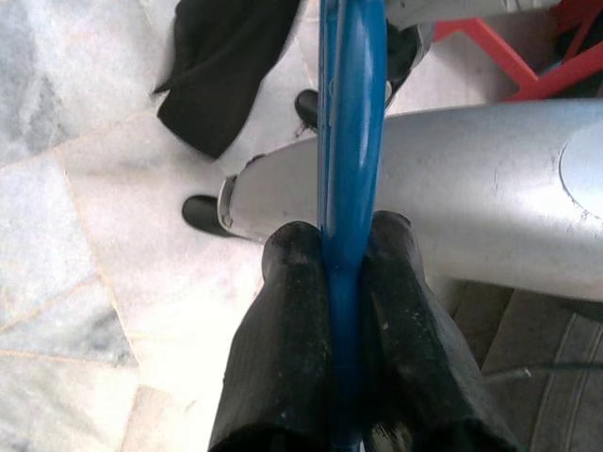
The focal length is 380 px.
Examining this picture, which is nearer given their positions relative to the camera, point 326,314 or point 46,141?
point 326,314

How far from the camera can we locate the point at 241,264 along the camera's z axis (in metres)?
0.75

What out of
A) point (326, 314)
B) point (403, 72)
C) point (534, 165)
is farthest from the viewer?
point (403, 72)

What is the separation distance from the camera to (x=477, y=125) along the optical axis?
0.15m

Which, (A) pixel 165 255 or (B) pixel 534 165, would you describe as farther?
(A) pixel 165 255

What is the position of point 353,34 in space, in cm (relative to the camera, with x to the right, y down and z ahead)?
(0.9, -3.2, 6.2)

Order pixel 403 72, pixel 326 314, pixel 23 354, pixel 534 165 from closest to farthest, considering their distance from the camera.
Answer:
pixel 326 314 < pixel 534 165 < pixel 403 72 < pixel 23 354

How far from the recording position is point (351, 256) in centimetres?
7.3

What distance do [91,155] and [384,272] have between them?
73.3 cm

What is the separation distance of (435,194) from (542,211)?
0.04 metres

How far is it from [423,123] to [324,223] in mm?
112

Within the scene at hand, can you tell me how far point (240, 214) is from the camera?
0.31 meters

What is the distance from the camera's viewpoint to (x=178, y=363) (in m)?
0.72

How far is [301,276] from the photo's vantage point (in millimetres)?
69

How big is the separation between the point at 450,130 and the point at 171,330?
678 millimetres

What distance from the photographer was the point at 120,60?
0.69 m

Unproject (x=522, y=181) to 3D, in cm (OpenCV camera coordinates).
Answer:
(8.0, -1.7, 13.6)

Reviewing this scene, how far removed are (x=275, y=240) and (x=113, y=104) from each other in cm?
72.4

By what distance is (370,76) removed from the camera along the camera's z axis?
6.4 cm

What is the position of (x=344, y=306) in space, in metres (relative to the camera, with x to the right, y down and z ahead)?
(0.008, 0.015, 0.073)

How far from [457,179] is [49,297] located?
725 millimetres

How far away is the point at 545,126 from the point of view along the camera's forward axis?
140 millimetres

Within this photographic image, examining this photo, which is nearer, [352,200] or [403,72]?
[352,200]
